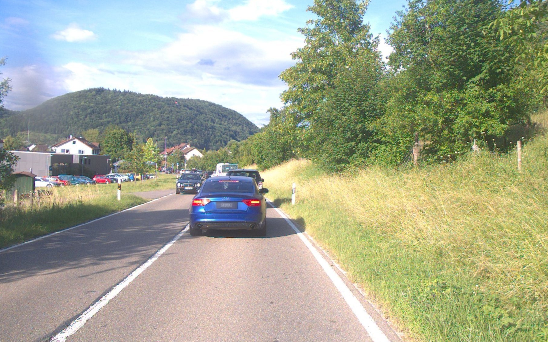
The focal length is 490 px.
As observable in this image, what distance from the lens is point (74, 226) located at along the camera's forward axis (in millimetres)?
13519

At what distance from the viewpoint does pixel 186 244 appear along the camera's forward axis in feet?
33.8

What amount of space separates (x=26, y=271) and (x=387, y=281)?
529 centimetres

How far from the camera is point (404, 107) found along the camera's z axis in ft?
56.1

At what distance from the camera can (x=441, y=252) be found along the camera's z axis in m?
8.02

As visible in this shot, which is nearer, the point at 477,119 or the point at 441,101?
the point at 477,119

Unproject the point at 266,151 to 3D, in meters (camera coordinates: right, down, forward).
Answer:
(-1.06, -2.59, 69.99)

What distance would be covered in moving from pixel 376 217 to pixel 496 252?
4.78 metres

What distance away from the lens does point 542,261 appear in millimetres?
5704

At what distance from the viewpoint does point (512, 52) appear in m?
17.1

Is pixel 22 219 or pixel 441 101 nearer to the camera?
pixel 22 219

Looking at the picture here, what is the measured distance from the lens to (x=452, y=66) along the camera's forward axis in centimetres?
1842

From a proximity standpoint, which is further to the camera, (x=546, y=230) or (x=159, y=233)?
(x=159, y=233)

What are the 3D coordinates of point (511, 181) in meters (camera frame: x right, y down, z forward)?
(5.22, 0.21, 10.72)

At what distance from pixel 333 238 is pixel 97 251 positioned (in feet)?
15.4

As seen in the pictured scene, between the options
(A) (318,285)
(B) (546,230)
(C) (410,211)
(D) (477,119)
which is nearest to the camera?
(A) (318,285)

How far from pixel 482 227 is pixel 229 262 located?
4520mm

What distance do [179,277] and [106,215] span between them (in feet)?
33.7

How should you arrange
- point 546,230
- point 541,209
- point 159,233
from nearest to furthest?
point 546,230, point 541,209, point 159,233

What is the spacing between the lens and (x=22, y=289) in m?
6.34

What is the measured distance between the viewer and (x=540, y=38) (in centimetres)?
845

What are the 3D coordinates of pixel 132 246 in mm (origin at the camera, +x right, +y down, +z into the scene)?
(-2866, 1454, 10026)

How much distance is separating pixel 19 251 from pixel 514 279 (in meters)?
8.44
